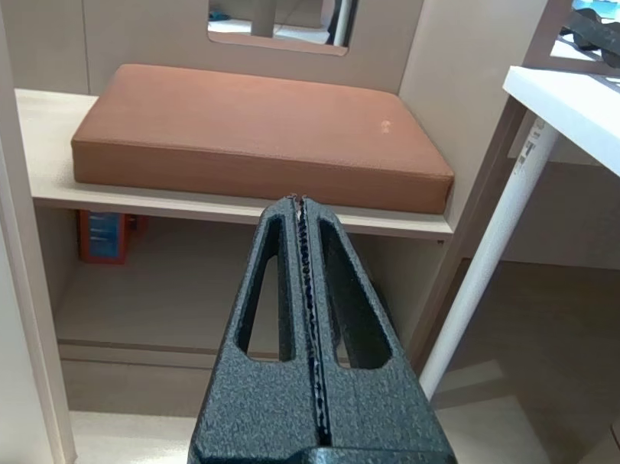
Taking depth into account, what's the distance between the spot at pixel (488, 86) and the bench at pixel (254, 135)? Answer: 15.7 inches
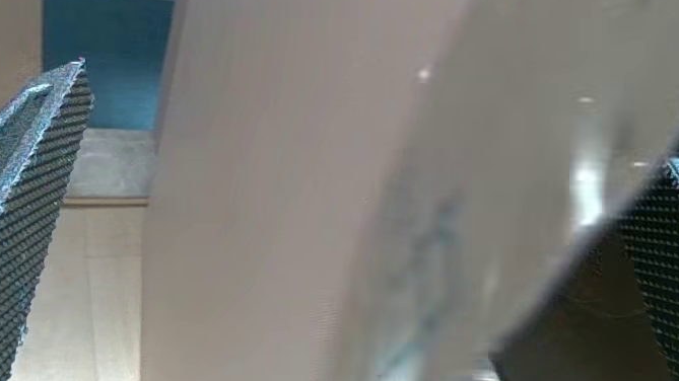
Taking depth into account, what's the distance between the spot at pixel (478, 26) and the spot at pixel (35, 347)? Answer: 40.3 inches
